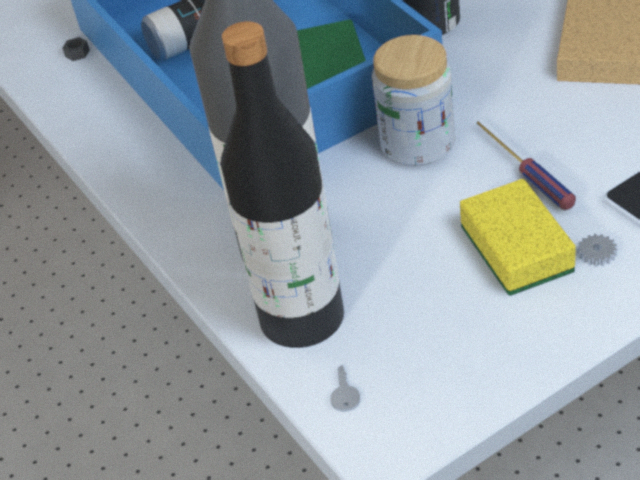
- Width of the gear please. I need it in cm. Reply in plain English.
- Close to 3.3 centimetres.
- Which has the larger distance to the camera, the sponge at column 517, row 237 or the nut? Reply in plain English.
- That would be the nut.
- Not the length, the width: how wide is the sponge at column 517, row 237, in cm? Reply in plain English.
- It measures about 7.2 centimetres.
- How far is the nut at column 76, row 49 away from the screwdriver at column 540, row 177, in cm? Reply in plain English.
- It's about 57.2 centimetres.
